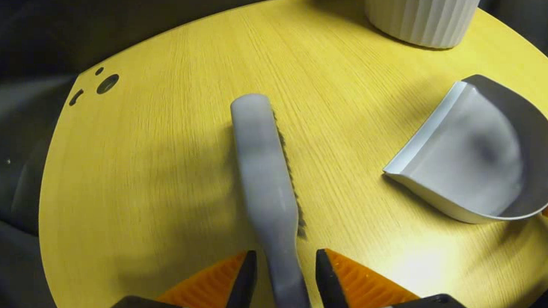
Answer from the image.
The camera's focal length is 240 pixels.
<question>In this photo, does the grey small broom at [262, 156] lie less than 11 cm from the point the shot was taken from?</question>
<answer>No</answer>
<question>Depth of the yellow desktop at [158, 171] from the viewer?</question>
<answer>22 cm</answer>
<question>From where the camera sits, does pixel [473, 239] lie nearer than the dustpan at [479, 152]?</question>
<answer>Yes</answer>
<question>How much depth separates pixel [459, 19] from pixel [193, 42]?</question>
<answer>14 cm</answer>
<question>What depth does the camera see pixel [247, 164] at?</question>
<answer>15 cm</answer>
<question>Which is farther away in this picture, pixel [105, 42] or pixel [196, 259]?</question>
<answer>Pixel [105, 42]</answer>
